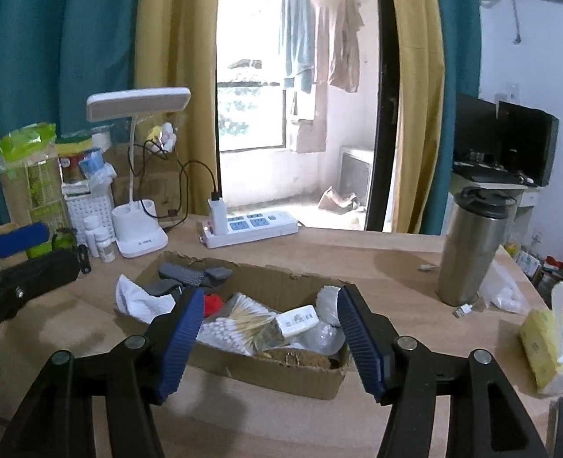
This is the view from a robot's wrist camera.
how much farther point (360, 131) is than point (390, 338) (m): 2.42
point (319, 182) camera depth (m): 2.72
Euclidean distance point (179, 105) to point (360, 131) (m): 2.47
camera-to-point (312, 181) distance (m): 2.69
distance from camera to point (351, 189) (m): 2.57
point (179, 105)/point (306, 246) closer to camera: point (179, 105)
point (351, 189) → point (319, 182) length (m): 0.34
